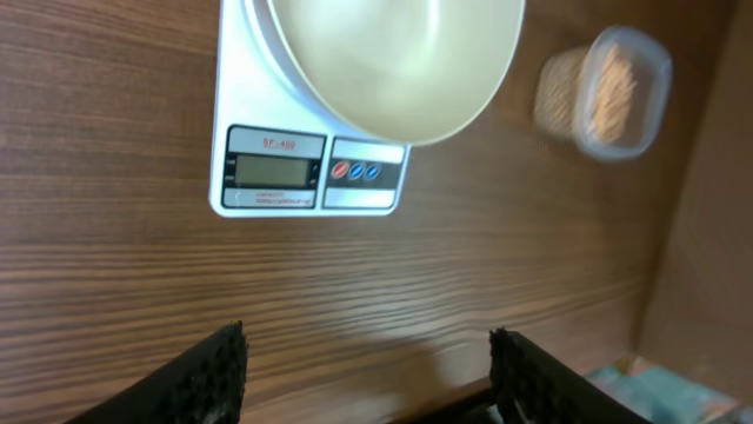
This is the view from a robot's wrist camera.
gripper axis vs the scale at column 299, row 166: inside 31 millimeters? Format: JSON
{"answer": false}

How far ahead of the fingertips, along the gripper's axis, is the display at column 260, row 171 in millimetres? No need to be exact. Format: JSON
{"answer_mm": 169}

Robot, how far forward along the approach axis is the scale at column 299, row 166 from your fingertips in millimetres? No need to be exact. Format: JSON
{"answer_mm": 183}

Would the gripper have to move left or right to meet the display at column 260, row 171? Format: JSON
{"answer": "left"}

